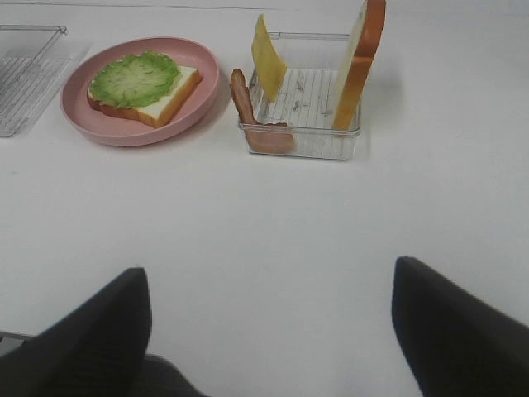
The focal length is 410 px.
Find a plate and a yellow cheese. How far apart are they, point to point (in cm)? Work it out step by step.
Plate: pixel (107, 130), depth ≈ 51.6 cm
Yellow cheese: pixel (270, 69), depth ≈ 54.0 cm
Offset in the image plane ≈ 21.9 cm
Depth offset = 54.0 − 51.6 = 2.4 cm
Distance = √(offset in the image plane² + depth offset²) = √(21.9² + 2.4²) = 22.0 cm
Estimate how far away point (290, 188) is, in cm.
44.7
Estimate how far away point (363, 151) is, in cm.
47.4
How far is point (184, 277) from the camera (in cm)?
38.6
